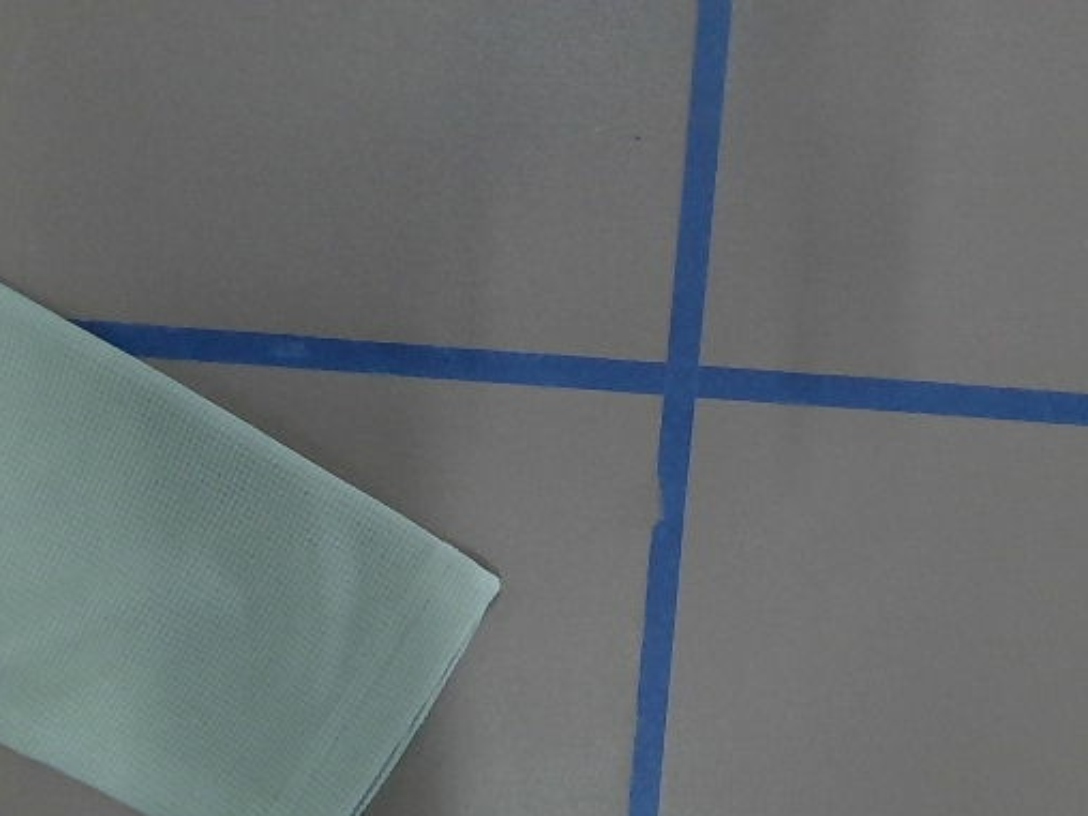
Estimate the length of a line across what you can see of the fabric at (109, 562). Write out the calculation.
Physical size ≈ 12.7 cm
Opposite edges: (9, 743), (201, 399)
Size in pixels = √((201 − 9)² + (743 − 399)²) = 394 px
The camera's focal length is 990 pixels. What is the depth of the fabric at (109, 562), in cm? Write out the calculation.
Distance = focal length × physical size ÷ size in pixels = 990 × 12.7 ÷ 394 = 31.9 cm
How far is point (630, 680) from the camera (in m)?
0.318
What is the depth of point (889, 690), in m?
0.320
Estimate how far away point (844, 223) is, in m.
0.302
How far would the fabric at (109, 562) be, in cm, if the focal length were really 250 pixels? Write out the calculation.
Distance = focal length × physical size ÷ size in pixels = 250 × 12.7 ÷ 394 = 8.1 cm
